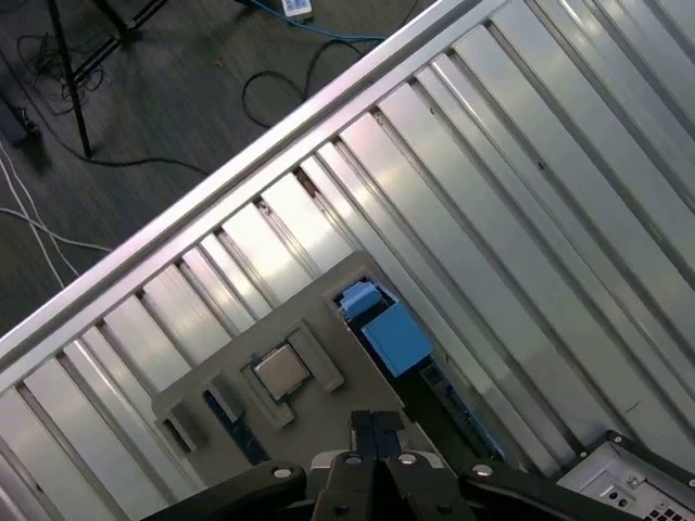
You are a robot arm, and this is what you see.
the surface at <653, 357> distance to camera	34.8 cm
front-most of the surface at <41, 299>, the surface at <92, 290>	the surface at <92, 290>
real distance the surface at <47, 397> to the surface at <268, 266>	20.5 cm
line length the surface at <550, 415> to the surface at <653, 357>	9.7 cm
